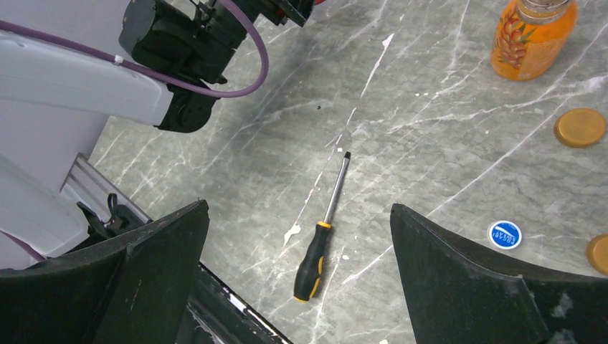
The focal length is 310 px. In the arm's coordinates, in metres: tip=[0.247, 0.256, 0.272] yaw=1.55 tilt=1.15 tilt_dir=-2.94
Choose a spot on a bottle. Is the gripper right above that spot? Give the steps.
Bottle: pixel (537, 21)
Going straight down, the gripper lands at: (398, 230)
Offset right in the image ≈ 0.147 m
Offset up in the image ≈ 0.174 m
Image right, in the arm's axes = (cos(yaw), sin(yaw)) = (cos(1.55), sin(1.55)) = (0.021, 1.000)
Image up, in the arm's axes = (-sin(yaw), cos(yaw)) = (-1.000, 0.021)
Move = offset right × image right + offset up × image up = 0.147 × (0.021, 1.000) + 0.174 × (-1.000, 0.021) = (-0.171, 0.151) m
New position = tip + move = (0.247, 0.256) + (-0.171, 0.151) = (0.076, 0.407) m
Length of the move = √((-0.171)² + 0.151²) = 0.228 m
Lined up (within 0.02 m)? 0.228 ≥ 0.02, so no
